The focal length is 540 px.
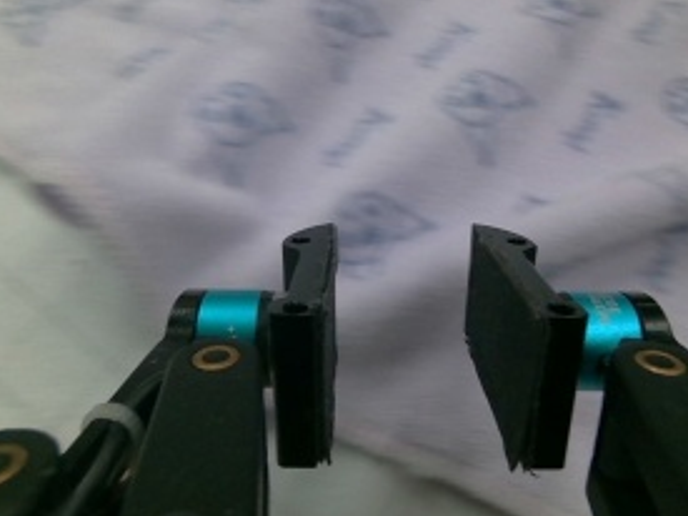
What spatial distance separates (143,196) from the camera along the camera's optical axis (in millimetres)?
160

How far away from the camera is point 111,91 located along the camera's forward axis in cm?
17.8

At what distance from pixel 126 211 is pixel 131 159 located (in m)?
0.019

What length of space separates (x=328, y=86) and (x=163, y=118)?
0.054m

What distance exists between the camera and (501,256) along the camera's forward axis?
0.093m

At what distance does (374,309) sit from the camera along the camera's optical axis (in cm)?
14.4

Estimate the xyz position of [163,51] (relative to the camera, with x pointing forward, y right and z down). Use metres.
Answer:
(0.187, -0.062, -0.072)

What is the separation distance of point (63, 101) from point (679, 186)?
0.194 meters

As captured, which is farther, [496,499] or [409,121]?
[409,121]

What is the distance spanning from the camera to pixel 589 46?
0.189 metres

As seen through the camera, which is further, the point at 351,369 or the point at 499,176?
the point at 499,176

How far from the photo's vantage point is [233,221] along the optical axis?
156 mm

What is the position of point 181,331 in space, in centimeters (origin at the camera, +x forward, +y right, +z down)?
(8.1, -2.4, 1.1)

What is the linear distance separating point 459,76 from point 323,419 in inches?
5.51

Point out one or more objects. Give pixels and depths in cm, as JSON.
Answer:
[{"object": "cloth", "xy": [469, 96], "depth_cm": 17.7}]

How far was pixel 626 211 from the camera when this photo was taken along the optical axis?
154mm

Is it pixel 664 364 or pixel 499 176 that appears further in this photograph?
pixel 499 176

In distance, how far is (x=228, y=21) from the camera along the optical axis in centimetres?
19.4
